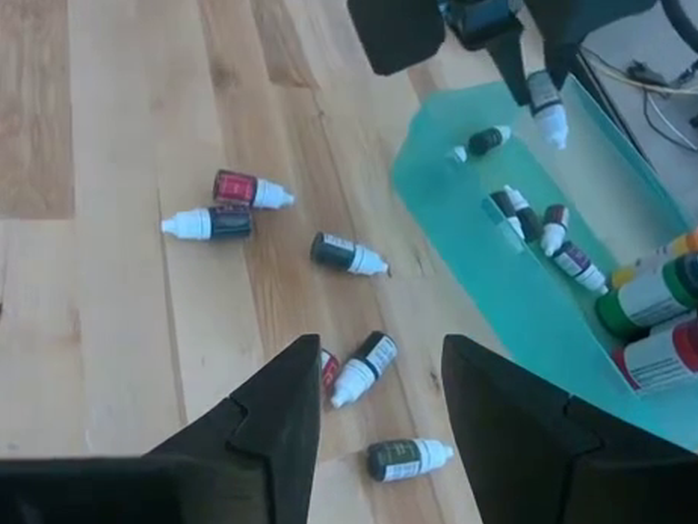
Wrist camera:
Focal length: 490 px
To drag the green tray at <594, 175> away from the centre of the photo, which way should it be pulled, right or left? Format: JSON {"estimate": "right"}
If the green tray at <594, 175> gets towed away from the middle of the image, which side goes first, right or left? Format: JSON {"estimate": "right"}
